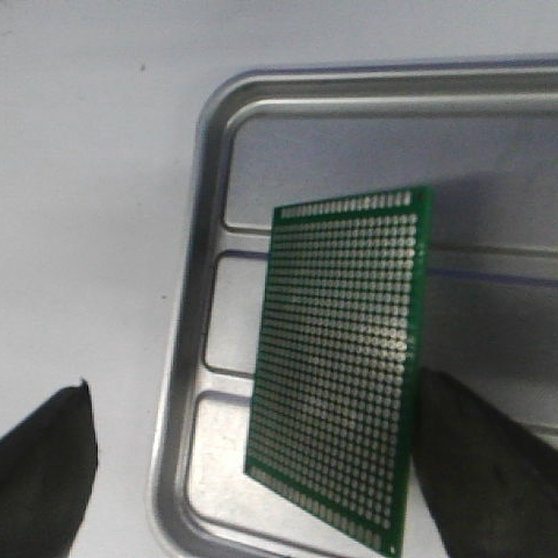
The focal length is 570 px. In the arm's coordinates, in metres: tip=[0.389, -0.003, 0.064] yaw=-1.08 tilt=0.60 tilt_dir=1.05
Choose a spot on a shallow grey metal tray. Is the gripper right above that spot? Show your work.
Shallow grey metal tray: at (514, 144)
Going straight down, the gripper lands at: (297, 407)
Gap right in the image ≈ 0.056 m
Gap up in the image ≈ 0.068 m
Image right, in the arm's axes = (cos(yaw), sin(yaw)) = (cos(-1.08), sin(-1.08)) = (0.471, -0.882)
Image up, in the arm's axes = (-sin(yaw), cos(yaw)) = (0.882, 0.471)
Move = gap right × image right + gap up × image up = 0.056 × (0.471, -0.882) + 0.068 × (0.882, 0.471) = (0.086, -0.017) m
Target = tip + move = (0.389, -0.003) + (0.086, -0.017) = (0.475, -0.020) m
Distance to move = √(0.086² + (-0.017)²) = 0.088 m
Lined up (within 0.02 m)? 0.088 ≥ 0.02, so no
